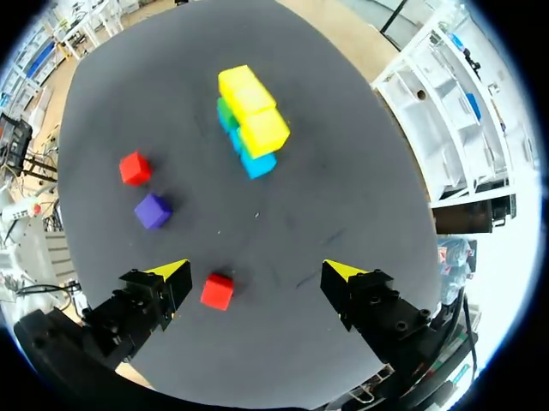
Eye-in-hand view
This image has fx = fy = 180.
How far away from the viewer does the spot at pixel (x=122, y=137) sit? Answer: Approx. 21.1 cm.
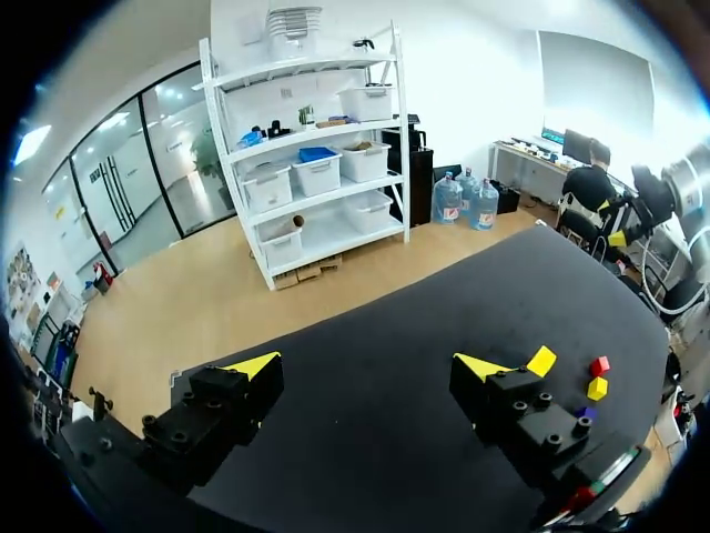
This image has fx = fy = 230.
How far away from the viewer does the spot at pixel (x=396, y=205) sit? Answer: Approx. 179.0 cm.
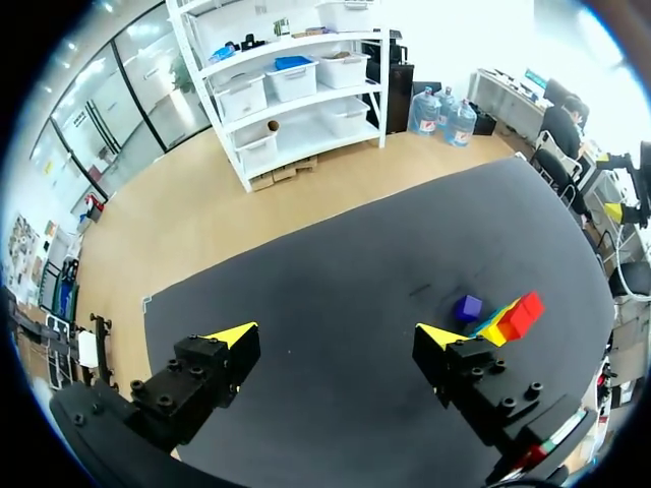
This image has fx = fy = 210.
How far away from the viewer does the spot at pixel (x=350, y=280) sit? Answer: Approx. 32.9 cm.
